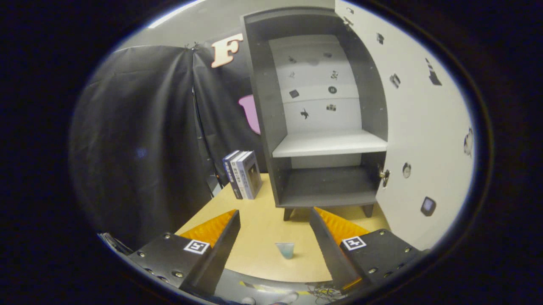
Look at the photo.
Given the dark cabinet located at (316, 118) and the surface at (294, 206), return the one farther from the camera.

the dark cabinet located at (316, 118)

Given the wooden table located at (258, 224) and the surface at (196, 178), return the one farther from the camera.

the surface at (196, 178)

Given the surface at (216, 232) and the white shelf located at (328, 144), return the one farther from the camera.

the white shelf located at (328, 144)

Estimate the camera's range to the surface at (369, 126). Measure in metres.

0.426 m

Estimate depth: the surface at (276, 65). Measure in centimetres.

49.2 cm

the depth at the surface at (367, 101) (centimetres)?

38.4 cm

